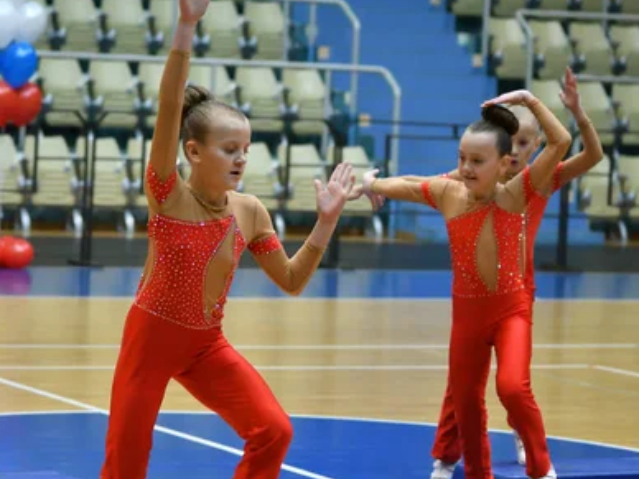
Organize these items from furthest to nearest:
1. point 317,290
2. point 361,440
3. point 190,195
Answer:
point 317,290 > point 361,440 > point 190,195

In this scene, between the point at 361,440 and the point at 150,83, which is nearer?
the point at 361,440

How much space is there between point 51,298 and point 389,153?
567 cm

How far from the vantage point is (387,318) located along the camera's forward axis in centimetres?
1374

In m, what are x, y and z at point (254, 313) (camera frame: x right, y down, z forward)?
(-0.49, 0.56, 13.60)

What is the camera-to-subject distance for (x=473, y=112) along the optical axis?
2117 centimetres

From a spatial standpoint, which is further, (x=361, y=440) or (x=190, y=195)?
(x=361, y=440)

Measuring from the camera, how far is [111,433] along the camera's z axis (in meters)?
5.14

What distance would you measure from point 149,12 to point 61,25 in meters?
0.99

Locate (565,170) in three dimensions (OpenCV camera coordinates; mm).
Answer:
(972, -273, 7169)

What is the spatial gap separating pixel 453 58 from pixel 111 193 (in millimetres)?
5643

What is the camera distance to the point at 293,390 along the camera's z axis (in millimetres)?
9953

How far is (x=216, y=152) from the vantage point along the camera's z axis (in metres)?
5.18

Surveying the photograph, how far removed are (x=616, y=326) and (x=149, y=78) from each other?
262 inches

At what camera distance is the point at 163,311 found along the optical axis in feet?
17.0

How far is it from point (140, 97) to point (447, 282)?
383cm

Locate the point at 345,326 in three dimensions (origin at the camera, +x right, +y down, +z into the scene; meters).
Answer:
(0.18, 0.63, 13.09)

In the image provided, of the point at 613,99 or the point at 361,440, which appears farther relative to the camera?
the point at 613,99

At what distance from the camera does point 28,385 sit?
9755mm

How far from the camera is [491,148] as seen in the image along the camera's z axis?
6.49 metres

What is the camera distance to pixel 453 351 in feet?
21.8

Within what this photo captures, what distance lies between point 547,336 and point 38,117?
661 centimetres

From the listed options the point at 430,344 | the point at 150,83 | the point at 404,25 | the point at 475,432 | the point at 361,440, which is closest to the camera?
the point at 475,432
